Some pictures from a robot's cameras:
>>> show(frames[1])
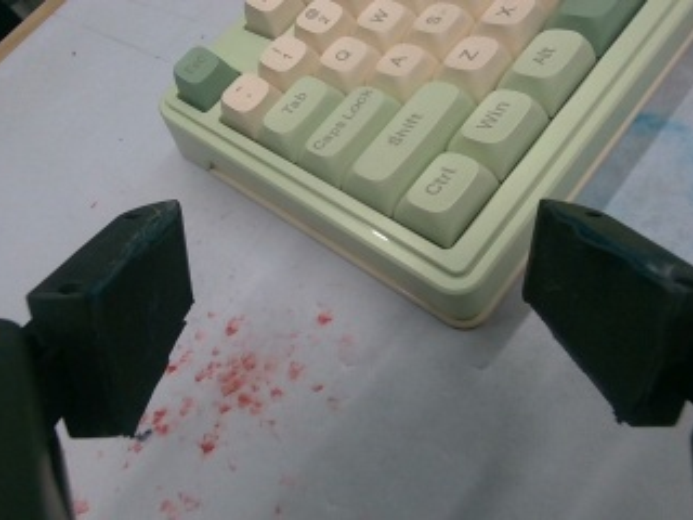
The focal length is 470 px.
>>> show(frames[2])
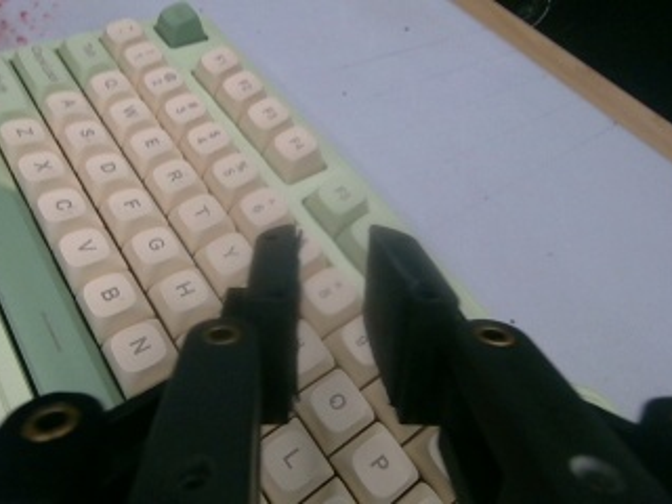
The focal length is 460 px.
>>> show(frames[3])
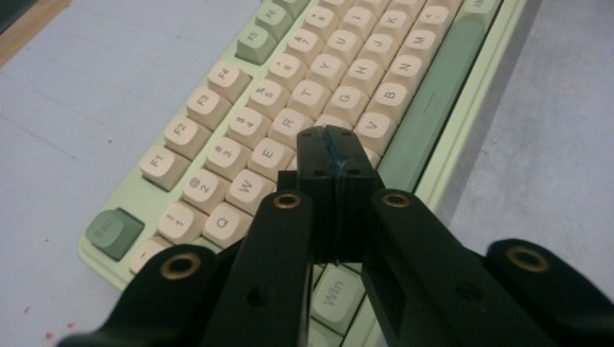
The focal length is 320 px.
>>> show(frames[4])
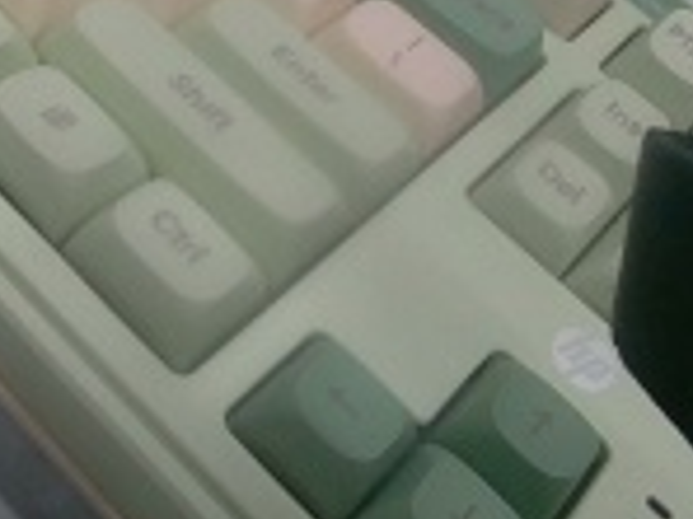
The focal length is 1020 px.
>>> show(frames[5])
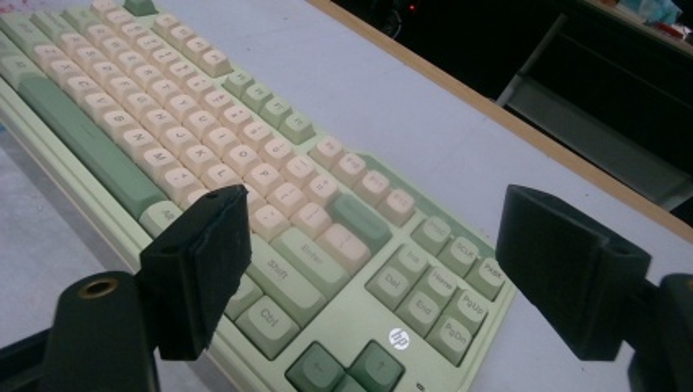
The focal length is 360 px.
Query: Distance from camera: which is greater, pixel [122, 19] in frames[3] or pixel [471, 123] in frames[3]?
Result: Pixel [122, 19] in frames[3] sits farther back.
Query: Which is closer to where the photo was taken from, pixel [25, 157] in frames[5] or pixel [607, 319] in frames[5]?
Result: pixel [607, 319] in frames[5]
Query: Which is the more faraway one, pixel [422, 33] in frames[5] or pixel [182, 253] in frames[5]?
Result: pixel [422, 33] in frames[5]
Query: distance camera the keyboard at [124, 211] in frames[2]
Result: 14.4 centimetres or so.
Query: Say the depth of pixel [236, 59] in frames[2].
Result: Somewhere near 19.2 centimetres.
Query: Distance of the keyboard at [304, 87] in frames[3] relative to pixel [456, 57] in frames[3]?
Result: Somewhere around 7.6 centimetres.
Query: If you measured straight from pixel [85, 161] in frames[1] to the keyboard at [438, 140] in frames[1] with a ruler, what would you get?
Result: Approximately 18.5 centimetres.
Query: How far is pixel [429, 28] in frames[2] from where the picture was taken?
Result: That's 34.3 centimetres.
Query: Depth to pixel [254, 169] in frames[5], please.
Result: 20.5 centimetres or so.
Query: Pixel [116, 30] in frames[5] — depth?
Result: The depth is 25.8 centimetres.
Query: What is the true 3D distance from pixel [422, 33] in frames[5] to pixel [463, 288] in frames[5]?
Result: About 181.8 centimetres.
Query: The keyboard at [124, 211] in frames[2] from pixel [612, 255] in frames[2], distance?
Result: Roughly 23.3 centimetres.
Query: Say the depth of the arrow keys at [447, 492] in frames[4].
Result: Looks like 12.6 centimetres.
